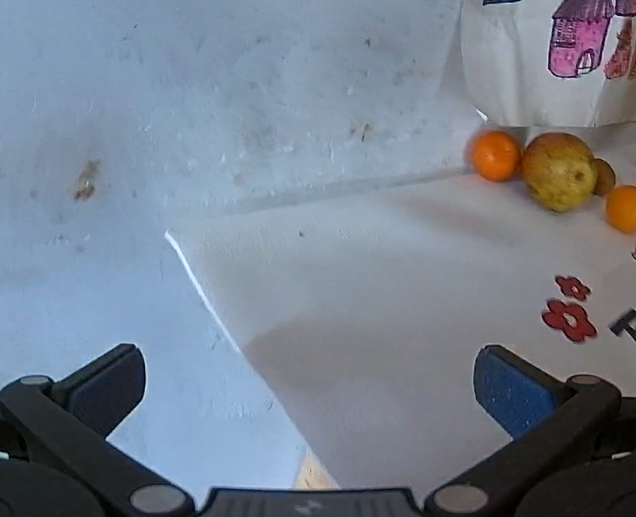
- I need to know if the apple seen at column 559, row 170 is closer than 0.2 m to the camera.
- no
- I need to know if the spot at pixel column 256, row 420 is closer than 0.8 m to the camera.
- yes
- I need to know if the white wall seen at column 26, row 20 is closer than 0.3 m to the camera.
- yes
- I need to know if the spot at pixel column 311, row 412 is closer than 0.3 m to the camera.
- yes
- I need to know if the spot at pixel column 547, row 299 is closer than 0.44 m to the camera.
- yes
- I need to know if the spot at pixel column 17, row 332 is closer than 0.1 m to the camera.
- no
